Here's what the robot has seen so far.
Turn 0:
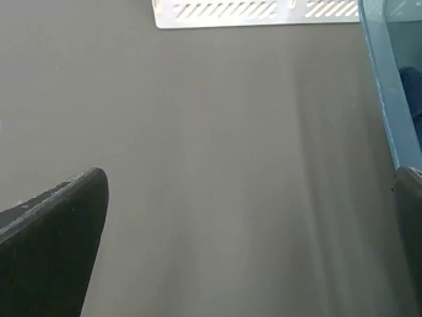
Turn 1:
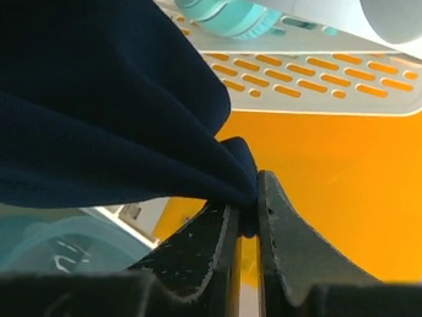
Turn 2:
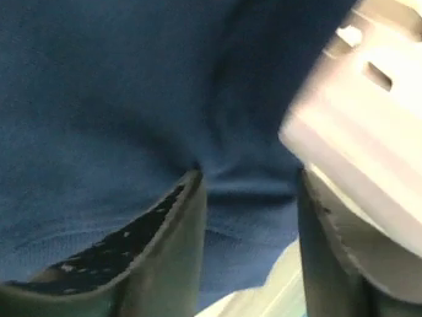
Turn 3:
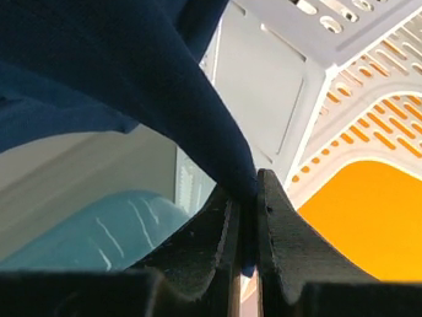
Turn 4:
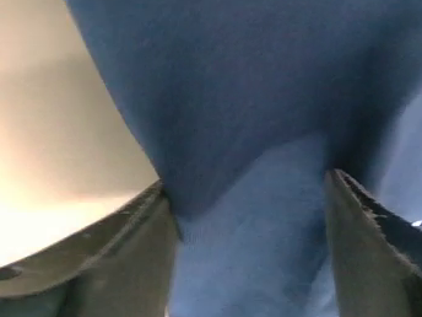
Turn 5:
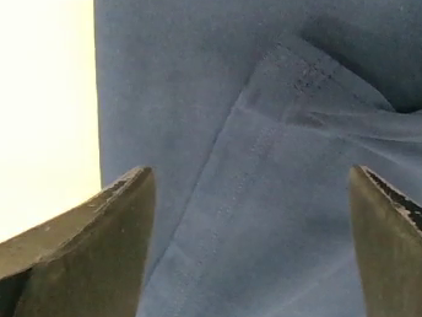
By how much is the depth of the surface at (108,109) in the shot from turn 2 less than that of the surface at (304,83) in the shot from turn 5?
2.5in

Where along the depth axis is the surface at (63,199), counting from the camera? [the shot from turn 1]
5.7in

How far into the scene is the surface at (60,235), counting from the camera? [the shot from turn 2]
5.3in

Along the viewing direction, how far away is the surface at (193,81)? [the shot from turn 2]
4.8in

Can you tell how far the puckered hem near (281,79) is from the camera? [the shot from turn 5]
7.1in

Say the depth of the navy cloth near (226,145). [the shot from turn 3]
5.2in

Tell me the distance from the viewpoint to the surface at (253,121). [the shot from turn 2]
5.0in

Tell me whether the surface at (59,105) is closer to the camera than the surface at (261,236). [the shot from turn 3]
no

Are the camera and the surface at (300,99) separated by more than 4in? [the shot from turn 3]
yes

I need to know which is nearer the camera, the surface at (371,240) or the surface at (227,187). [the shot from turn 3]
the surface at (227,187)

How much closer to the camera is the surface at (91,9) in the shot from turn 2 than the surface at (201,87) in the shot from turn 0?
6.9in

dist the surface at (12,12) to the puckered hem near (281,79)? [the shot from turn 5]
4.1in

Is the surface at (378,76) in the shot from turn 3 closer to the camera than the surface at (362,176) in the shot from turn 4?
no

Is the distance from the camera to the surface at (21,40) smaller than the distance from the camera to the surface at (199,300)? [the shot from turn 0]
no

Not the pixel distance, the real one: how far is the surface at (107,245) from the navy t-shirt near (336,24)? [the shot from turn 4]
2.7in

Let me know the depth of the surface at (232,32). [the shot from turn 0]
11.5in

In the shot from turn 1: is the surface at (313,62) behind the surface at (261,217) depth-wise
yes

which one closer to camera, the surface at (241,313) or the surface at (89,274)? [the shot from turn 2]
the surface at (89,274)

